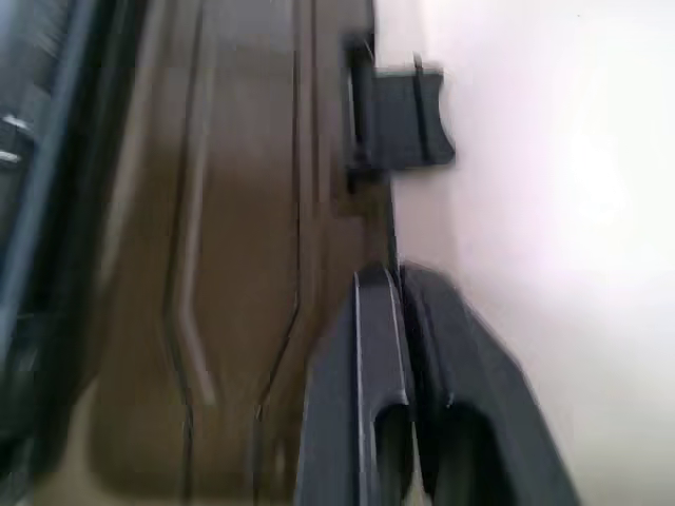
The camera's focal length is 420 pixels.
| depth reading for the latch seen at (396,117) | 4.3 in |
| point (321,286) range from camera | 3.8 in |
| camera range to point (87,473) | 3.2 in |
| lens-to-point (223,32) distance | 5.0 in |
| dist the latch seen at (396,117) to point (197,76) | 2.3 in |
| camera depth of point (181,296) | 3.7 in |
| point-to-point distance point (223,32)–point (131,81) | 1.3 in |
